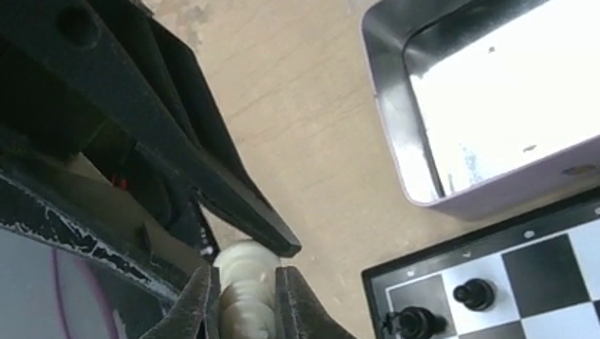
the point at (x=234, y=29) or the point at (x=389, y=20) farther away - The point at (x=234, y=29)
Euclidean distance the point at (x=234, y=29) to the point at (x=208, y=20) - 1.3 in
viewer distance to the point at (x=480, y=243) - 12.1 in
camera-to-point at (x=208, y=20) distance - 19.5 in
farther of the point at (x=533, y=167) and the point at (x=310, y=121) - The point at (x=310, y=121)
the point at (x=365, y=265) depth value - 14.3 in
point-to-point distance the point at (x=310, y=121)–the point at (x=365, y=265) - 4.1 in
